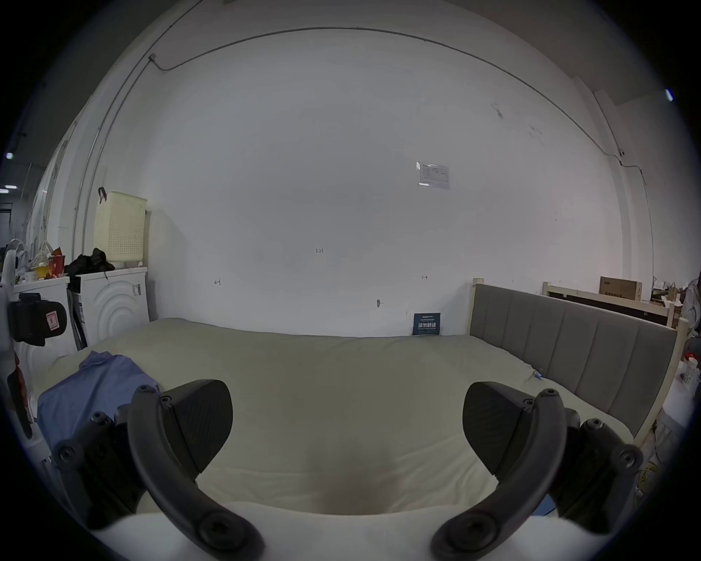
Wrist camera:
[INFO] closer: the surface at <506, 210> or the surface at <347, 429>: The surface at <347, 429>.
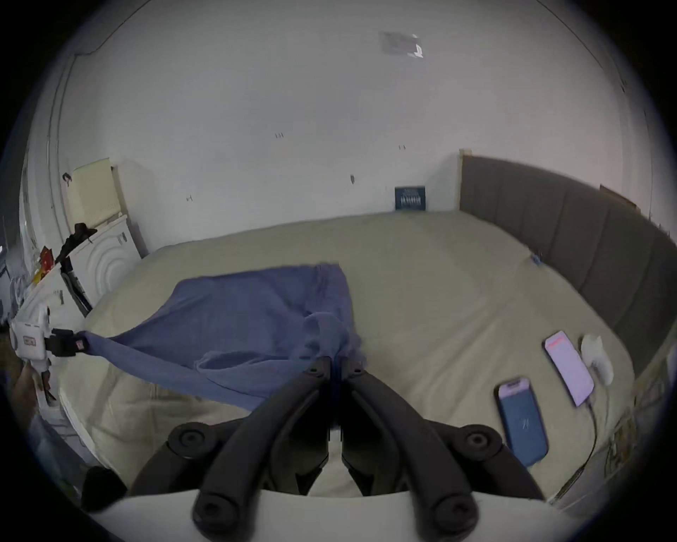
[INFO] closer: the surface at <202, 333> or the surface at <443, 123>: The surface at <202, 333>.
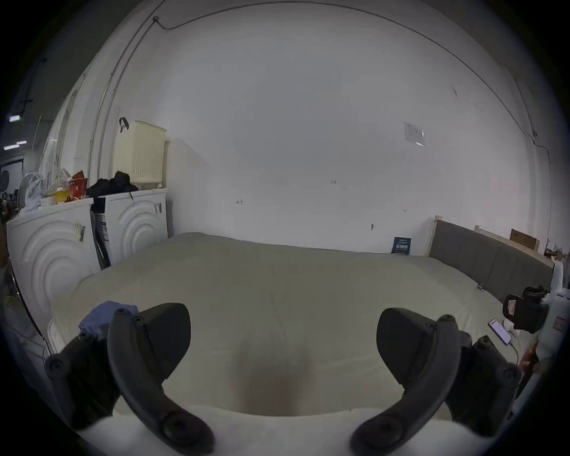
[INFO] closer: the surface at <315, 264> or the surface at <155, 180>: The surface at <315, 264>.
